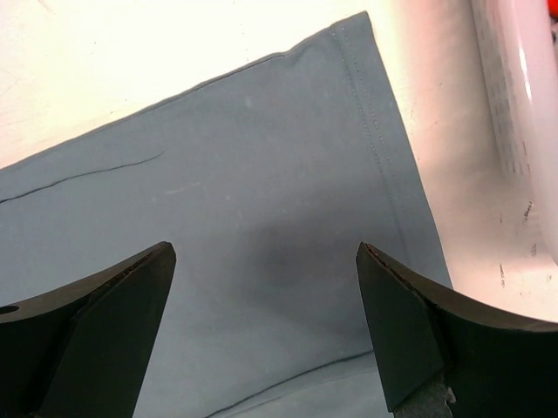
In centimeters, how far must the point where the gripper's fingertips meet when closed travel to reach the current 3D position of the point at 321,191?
9.0

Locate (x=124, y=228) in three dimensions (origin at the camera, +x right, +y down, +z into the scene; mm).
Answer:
(-112, 10, 245)

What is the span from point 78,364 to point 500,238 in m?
0.235

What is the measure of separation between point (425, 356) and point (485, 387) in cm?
2.1

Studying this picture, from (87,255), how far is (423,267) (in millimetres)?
239

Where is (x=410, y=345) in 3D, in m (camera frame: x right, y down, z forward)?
(0.035, 0.036, 0.092)

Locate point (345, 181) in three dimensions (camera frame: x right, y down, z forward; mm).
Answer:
(43, -21, 224)

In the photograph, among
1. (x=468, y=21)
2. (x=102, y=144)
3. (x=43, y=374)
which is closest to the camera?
(x=43, y=374)

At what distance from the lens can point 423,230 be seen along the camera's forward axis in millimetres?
222

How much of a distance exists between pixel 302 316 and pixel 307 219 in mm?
68

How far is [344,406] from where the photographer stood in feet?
0.798

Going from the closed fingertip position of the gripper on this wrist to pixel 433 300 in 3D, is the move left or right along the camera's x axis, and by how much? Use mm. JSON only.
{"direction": "right", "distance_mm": 46}

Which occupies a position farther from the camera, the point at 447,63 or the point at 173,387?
the point at 173,387

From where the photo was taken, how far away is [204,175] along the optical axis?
0.766 ft

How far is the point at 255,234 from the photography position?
23.5cm

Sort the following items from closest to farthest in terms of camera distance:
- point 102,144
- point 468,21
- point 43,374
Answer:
point 43,374, point 468,21, point 102,144

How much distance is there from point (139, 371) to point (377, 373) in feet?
0.585

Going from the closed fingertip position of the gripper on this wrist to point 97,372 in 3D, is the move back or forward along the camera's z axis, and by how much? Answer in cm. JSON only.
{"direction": "back", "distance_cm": 6.1}

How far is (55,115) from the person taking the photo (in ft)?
0.788

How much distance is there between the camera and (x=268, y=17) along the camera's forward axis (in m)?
0.216

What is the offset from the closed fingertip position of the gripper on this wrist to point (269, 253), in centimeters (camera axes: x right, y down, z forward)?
(0.0, 1.1, 8.6)

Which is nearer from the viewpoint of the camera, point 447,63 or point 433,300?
point 433,300

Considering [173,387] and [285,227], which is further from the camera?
[173,387]

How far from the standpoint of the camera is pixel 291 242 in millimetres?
233

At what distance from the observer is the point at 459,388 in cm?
6.8

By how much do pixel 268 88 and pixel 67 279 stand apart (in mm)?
204

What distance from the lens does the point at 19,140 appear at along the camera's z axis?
9.67 inches
